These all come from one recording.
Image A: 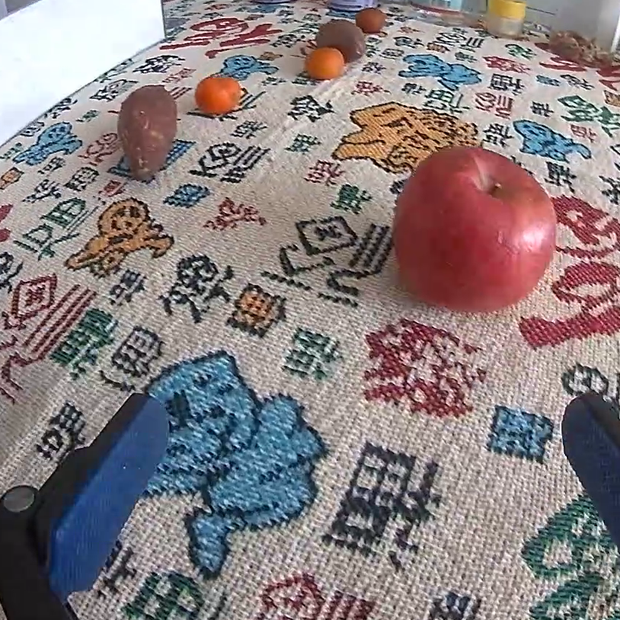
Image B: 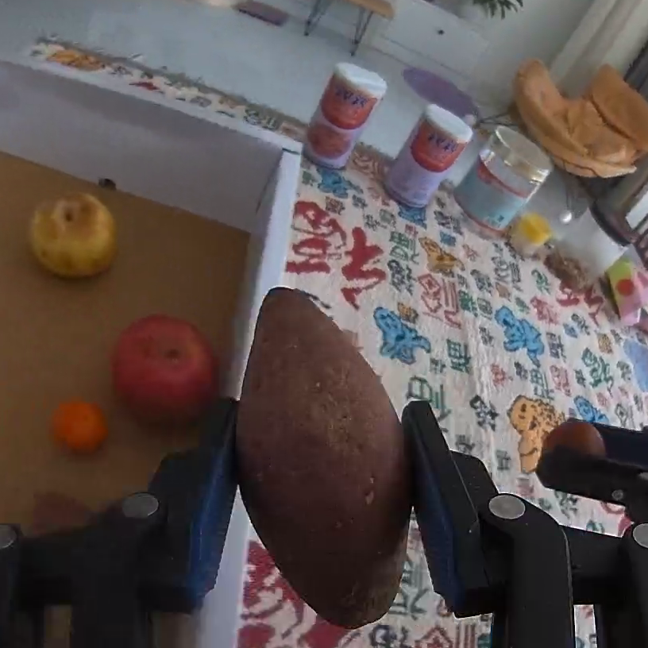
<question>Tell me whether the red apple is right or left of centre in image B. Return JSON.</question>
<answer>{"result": "left"}</answer>
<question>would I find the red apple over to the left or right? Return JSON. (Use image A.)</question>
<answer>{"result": "right"}</answer>
